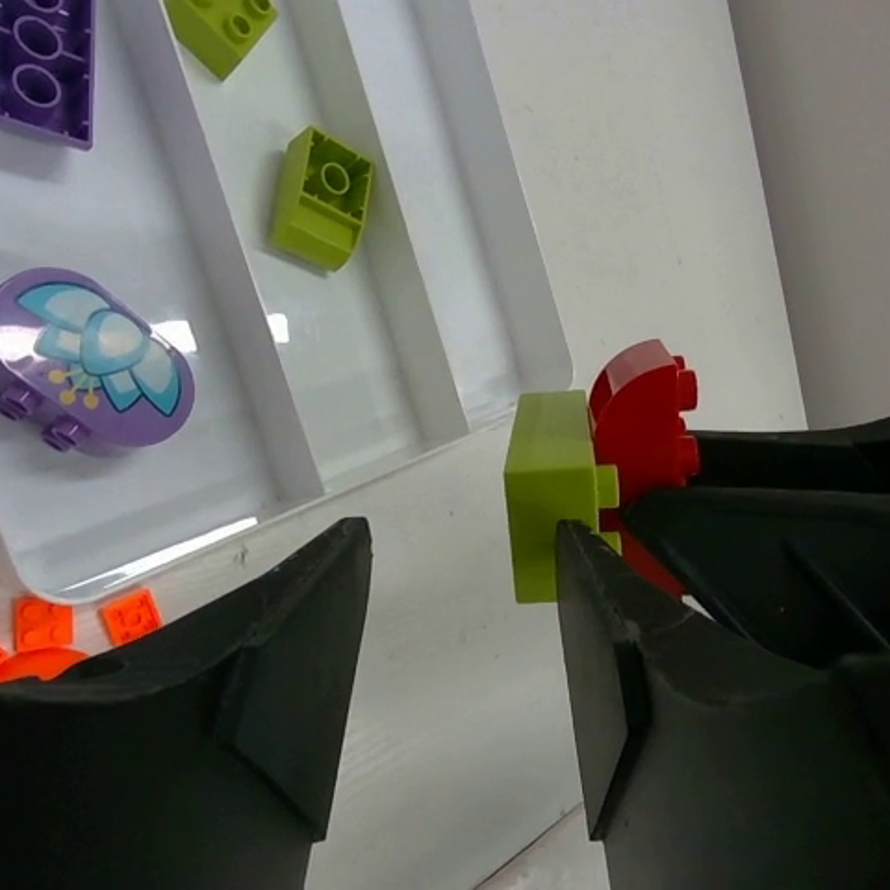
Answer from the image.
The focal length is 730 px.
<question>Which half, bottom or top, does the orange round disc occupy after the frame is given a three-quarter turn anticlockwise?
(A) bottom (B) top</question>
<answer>B</answer>
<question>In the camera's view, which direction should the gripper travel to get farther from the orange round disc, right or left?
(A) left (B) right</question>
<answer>B</answer>
